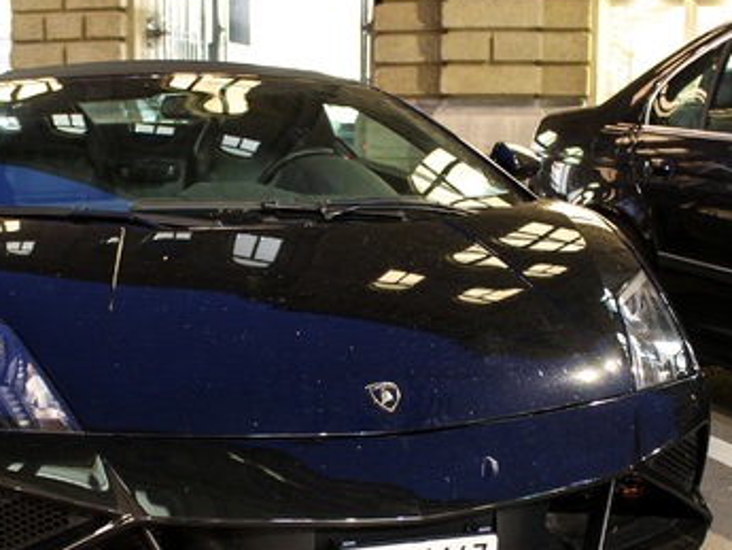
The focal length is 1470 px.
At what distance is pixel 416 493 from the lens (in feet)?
9.88

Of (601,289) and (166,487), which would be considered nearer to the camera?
(166,487)

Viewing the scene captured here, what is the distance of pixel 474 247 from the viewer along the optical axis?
3842 mm

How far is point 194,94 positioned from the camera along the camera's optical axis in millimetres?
4734

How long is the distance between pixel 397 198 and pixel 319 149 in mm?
400

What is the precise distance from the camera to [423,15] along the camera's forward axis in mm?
19268

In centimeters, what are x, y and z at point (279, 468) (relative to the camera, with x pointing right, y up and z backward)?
(-18, -40, -300)

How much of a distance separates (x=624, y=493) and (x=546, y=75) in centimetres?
1576

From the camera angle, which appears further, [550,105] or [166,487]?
[550,105]

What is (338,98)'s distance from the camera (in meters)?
4.91

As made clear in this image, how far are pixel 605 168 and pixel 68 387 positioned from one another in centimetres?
342

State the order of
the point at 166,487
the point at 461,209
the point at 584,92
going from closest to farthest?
1. the point at 166,487
2. the point at 461,209
3. the point at 584,92

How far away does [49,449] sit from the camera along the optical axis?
3018mm

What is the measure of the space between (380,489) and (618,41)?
17010mm

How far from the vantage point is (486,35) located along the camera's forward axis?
18.7m

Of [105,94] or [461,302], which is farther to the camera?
[105,94]

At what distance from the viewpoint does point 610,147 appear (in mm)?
6100

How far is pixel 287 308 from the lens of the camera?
343 cm

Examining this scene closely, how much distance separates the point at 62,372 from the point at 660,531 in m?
1.42

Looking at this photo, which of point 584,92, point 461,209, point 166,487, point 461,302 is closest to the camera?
point 166,487

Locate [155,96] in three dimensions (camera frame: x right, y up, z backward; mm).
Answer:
(-667, 565, -4682)

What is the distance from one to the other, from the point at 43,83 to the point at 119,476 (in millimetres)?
2192

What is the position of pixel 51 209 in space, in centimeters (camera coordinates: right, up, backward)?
(-87, 18, -405)
